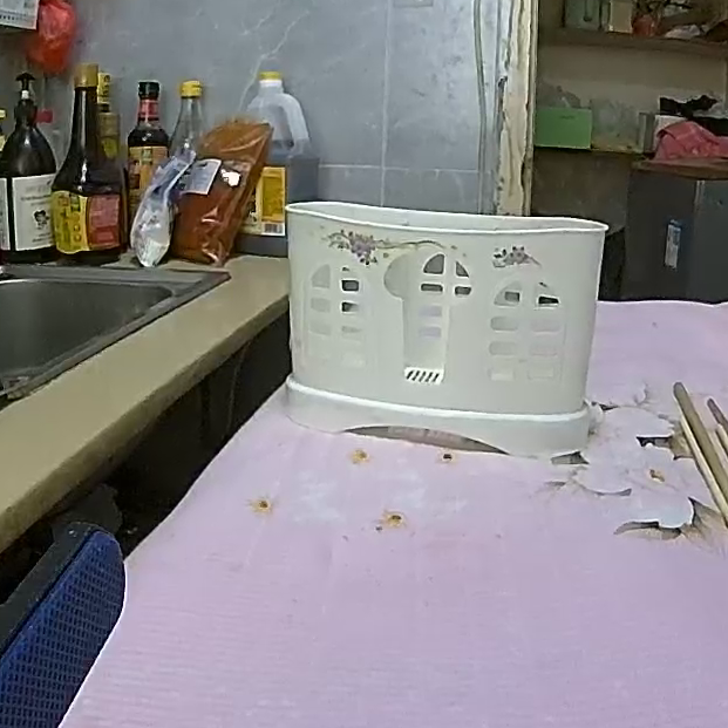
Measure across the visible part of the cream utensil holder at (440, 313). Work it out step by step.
Real size: about 17.9 cm
Edges: (291, 319), (592, 341)
Size in pixels = sqrt((592 - 291)^2 + (341 - 319)^2) = 302 px
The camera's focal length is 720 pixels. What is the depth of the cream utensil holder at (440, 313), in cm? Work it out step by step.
Distance = focal length * real size / size in pixels = 720 * 17.9 / 302 = 42.7 cm
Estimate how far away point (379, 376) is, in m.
0.414
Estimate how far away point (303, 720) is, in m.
0.204
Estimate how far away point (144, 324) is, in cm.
61.7
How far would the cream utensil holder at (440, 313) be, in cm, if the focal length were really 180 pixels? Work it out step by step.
Distance = focal length * real size / size in pixels = 180 * 17.9 / 302 = 10.7 cm
